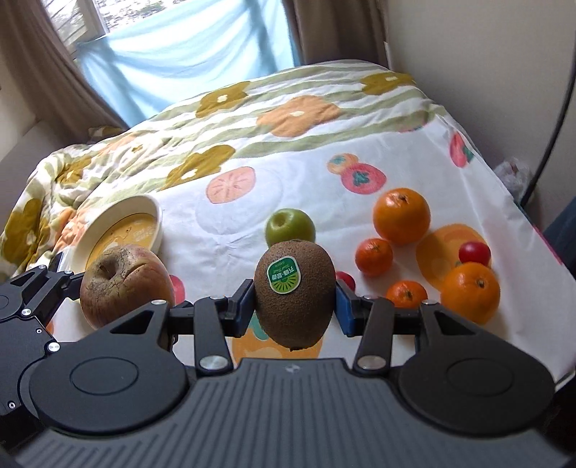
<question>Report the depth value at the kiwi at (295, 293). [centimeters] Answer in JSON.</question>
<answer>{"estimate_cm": 12.1}</answer>
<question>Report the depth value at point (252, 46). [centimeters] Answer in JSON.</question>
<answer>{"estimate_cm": 133.1}</answer>
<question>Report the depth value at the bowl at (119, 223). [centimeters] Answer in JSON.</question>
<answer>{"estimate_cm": 39.4}</answer>
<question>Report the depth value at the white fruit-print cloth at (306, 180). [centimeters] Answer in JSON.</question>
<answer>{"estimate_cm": 36.9}</answer>
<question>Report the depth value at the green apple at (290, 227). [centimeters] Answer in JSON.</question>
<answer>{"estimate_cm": 25.8}</answer>
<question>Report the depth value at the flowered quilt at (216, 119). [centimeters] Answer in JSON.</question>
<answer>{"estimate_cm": 101.0}</answer>
